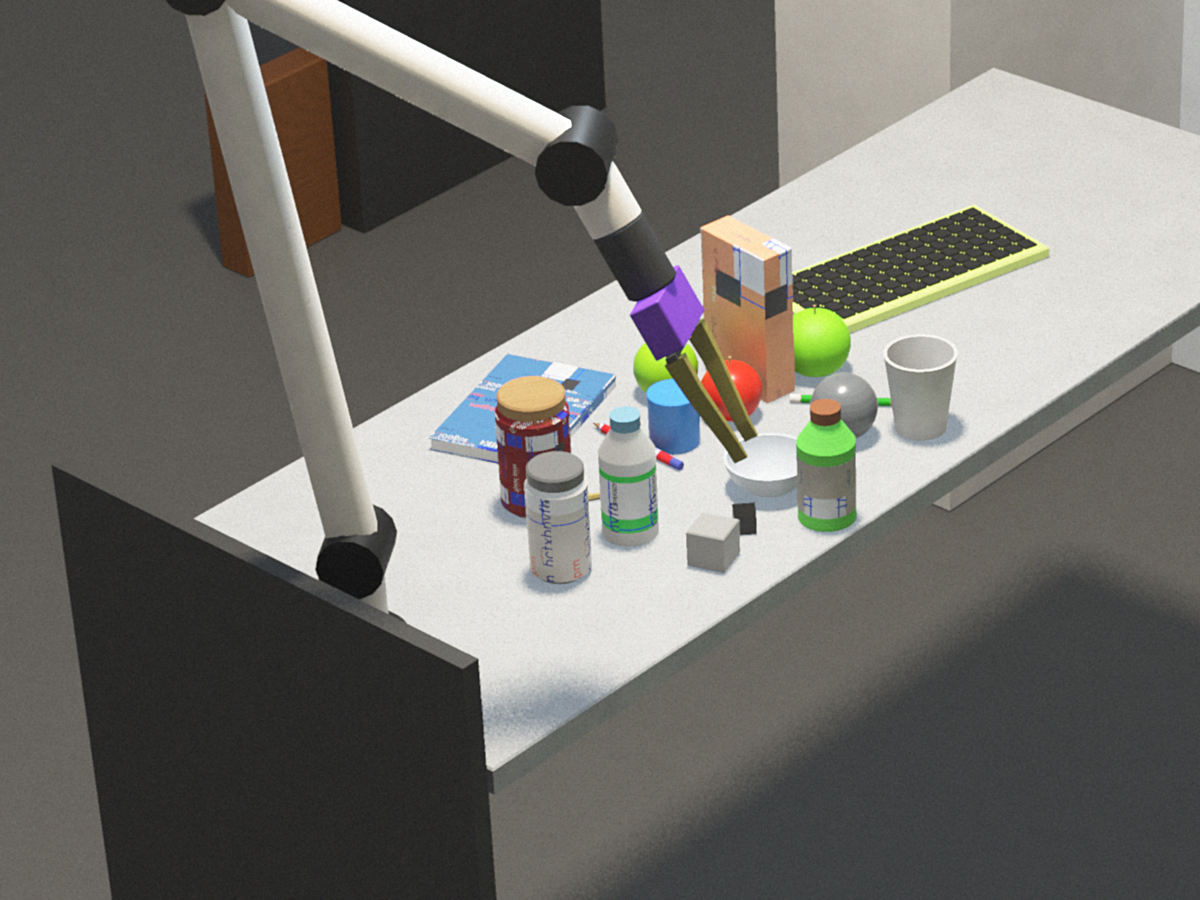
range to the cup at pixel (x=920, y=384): 3.87 metres
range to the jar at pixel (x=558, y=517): 3.67 metres
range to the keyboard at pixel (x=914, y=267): 4.19 metres
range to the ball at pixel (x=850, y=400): 3.88 metres
